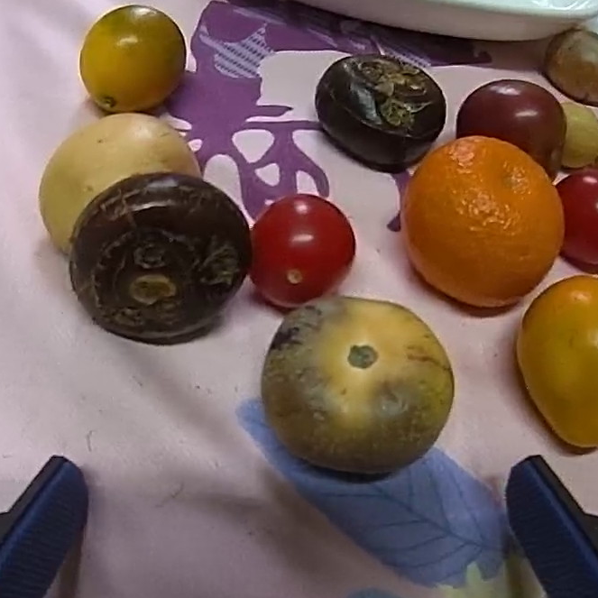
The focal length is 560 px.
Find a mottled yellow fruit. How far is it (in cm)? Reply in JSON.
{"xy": [358, 399], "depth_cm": 10.6}
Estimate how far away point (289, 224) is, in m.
0.134
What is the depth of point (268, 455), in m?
0.123
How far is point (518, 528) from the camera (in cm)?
10.6
